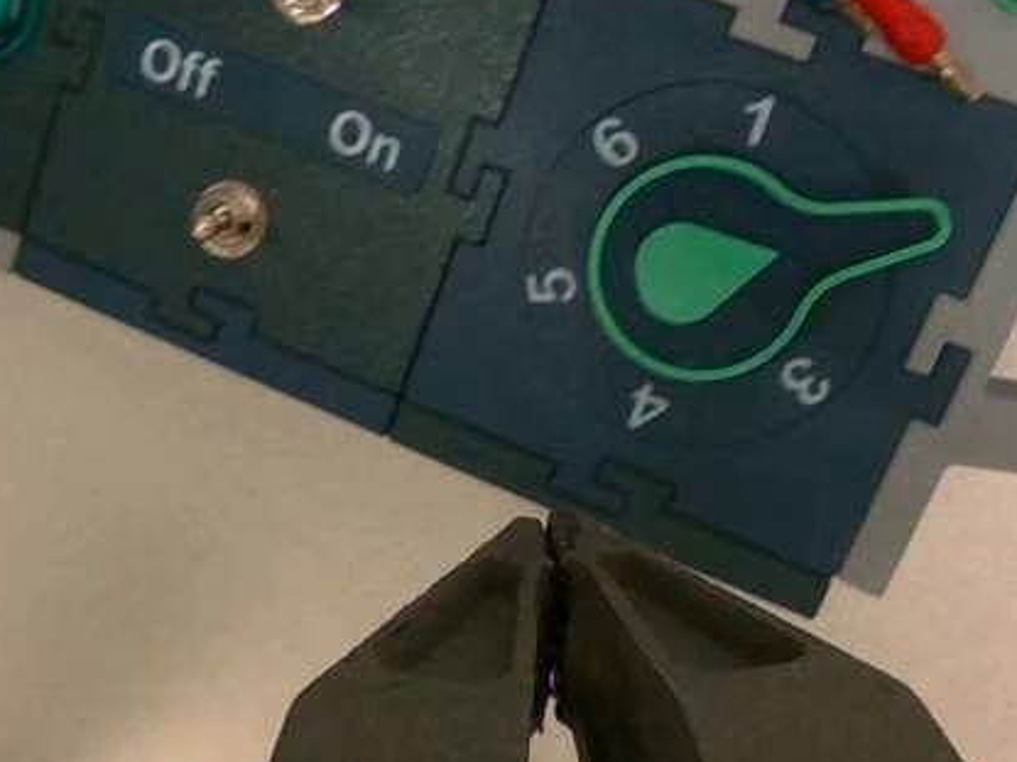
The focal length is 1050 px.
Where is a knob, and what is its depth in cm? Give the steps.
Pixel: (709, 275)
Opposite edges: (698, 155), (808, 320)
Size in pixels = sqrt((808 - 698)^2 + (320 - 155)^2) = 198 px
Actual size ≈ 3.7 cm
Depth = focal length * actual size / size in pixels = 1050 * 3.7 / 198 = 19.6 cm
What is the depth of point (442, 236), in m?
0.219
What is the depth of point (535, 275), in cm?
21.6
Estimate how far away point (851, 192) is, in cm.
20.1
